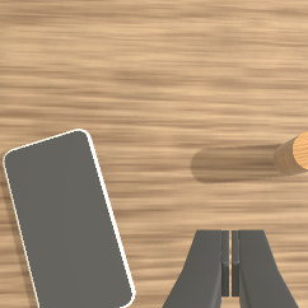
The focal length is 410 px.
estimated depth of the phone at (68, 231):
38.2 cm
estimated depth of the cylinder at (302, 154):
31.1 cm
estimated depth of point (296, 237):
37.4 cm
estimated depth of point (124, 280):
37.4 cm
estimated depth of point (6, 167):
39.2 cm
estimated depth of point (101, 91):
40.3 cm
